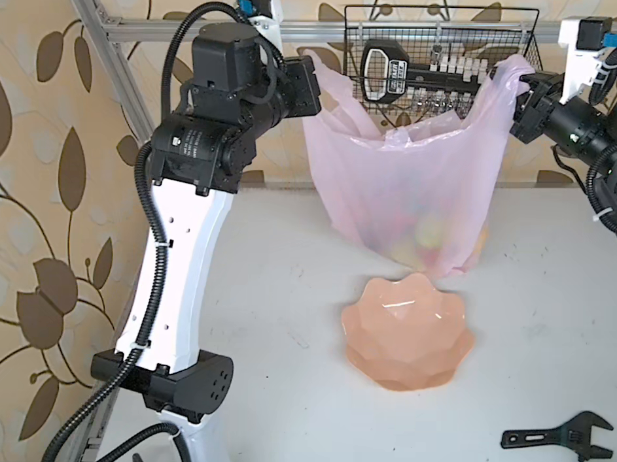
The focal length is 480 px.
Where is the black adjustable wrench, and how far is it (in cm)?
(576, 431), 83.7 cm
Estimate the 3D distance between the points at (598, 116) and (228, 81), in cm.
41.1
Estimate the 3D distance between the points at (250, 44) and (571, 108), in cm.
36.5
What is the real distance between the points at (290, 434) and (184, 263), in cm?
63.6
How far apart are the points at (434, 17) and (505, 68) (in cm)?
39.0
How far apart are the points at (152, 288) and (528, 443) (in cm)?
68.7
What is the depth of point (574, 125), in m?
0.560
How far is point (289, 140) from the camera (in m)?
1.164
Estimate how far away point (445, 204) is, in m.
0.754
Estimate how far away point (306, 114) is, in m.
0.590
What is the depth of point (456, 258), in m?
0.793
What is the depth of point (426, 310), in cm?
98.1
